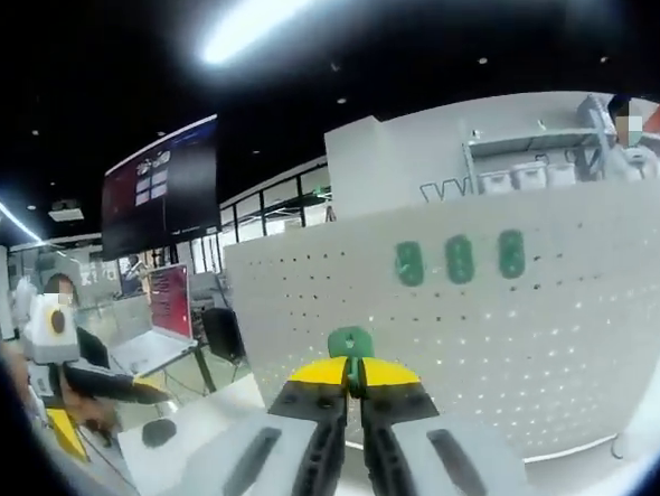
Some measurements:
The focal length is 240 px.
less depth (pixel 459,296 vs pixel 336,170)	Pixel 459,296.
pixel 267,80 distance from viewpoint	191 cm.
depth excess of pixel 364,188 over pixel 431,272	260 cm.
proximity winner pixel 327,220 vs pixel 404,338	Pixel 404,338.
